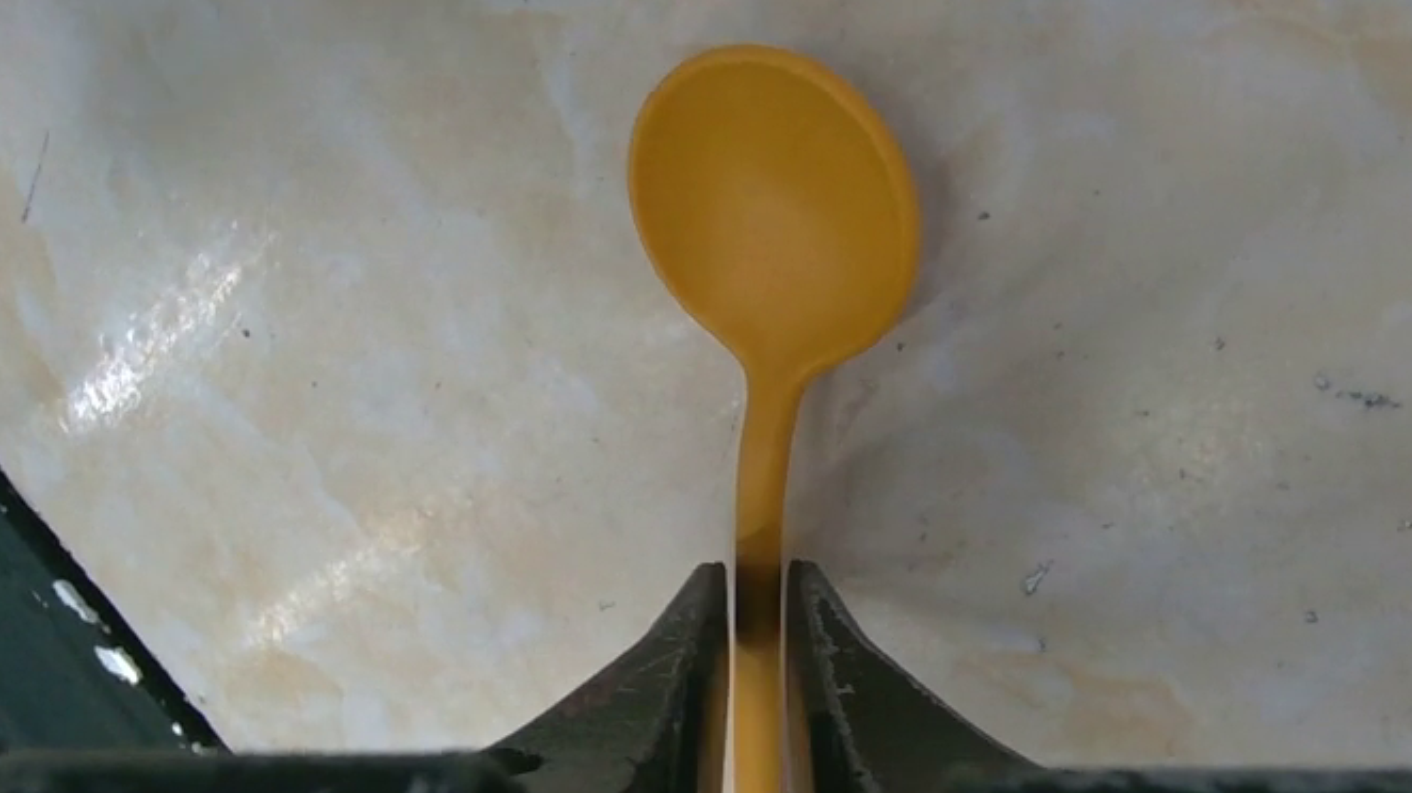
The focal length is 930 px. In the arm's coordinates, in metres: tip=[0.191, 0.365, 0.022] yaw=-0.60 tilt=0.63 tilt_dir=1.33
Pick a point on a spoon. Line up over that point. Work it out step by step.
Spoon: pixel (766, 167)
Going straight down, the gripper lands at: (759, 583)
Error right in the picture ≈ 0.003 m
Error up in the picture ≈ 0.064 m
Picture right, in the arm's axes = (cos(yaw), sin(yaw)) = (cos(-0.60), sin(-0.60)) = (0.825, -0.565)
Picture up, in the arm's axes = (-sin(yaw), cos(yaw)) = (0.565, 0.825)
Move = error right × picture right + error up × picture up = 0.003 × (0.825, -0.565) + 0.064 × (0.565, 0.825) = (0.039, 0.051) m
Target = tip + move = (0.191, 0.365) + (0.039, 0.051) = (0.230, 0.416) m
Length of the move = √(0.039² + 0.051²) = 0.064 m
Lined up before moving (within 0.02 m)? 0.064 ≥ 0.02, so no
